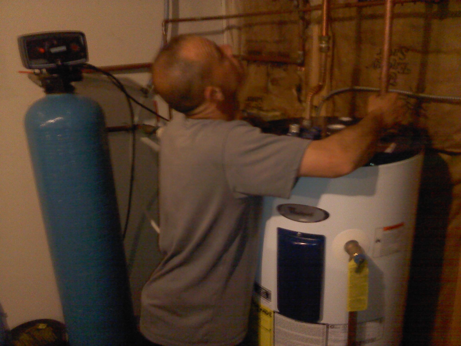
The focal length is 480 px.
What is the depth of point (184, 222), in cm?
144.9
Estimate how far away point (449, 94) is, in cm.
156.4
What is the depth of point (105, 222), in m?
1.79
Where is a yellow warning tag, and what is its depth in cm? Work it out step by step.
Position in the image: (358, 286)
Opposite edges: (357, 310), (358, 265)
Size in the image = √((358 − 357)² + (310 − 265)²) = 45 px
Physical size ≈ 13.0 cm
Distance from the camera = focal length × physical size / size in the image = 480 × 13.0 / 45 = 138.7 cm
